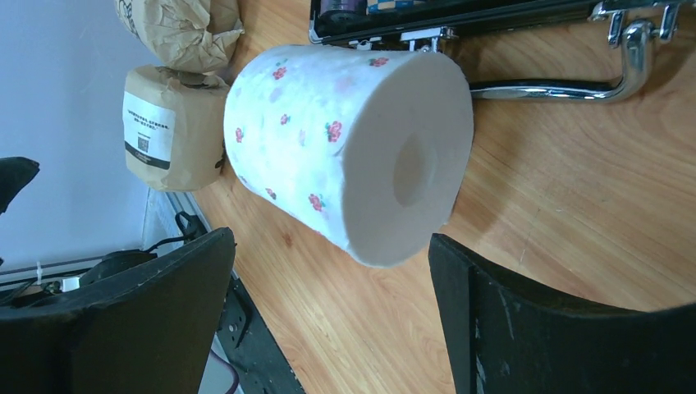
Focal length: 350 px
Query: Which direction would be a mistaken instruction for sliding from the white dotted paper towel roll at [349, 121] over to the tan roll at [190, 30] in this image, right or left?
Result: right
Query: For a grab at the centre of this view, which way would the grab be too far relative to the tan roll at [190, 30], left or right?
Result: right
Query: In a depth image where larger numbers mean farther from the camera, which would have the larger value, the white dotted paper towel roll at [349, 121] or the tan roll at [190, 30]?
Result: the tan roll
Query: Calling sorted(objects, key=lambda o: o.y) on pixel coordinates with y pointing down, which is first, the tan roll at [190, 30] or the white dotted paper towel roll at [349, 121]?
Result: the tan roll
